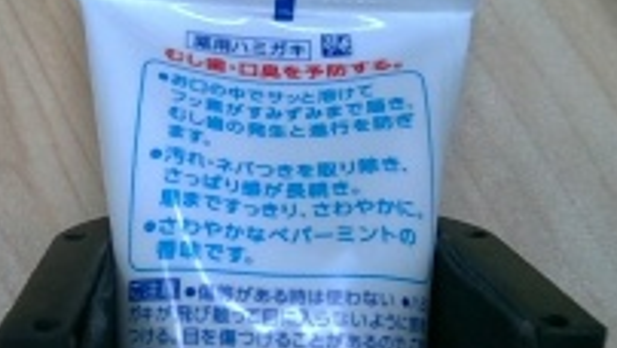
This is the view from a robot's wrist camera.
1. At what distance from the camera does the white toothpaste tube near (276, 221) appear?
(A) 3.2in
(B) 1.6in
A
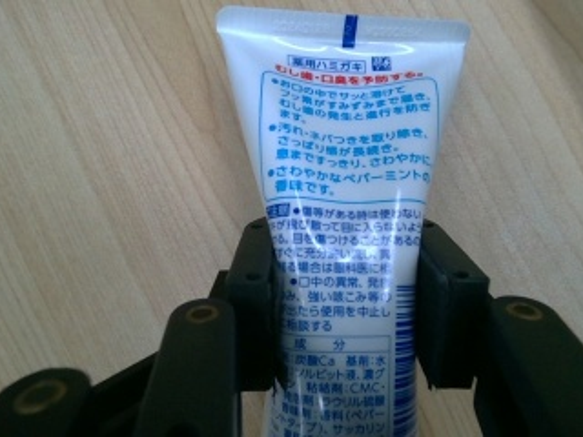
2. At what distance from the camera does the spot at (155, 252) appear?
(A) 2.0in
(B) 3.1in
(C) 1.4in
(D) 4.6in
D
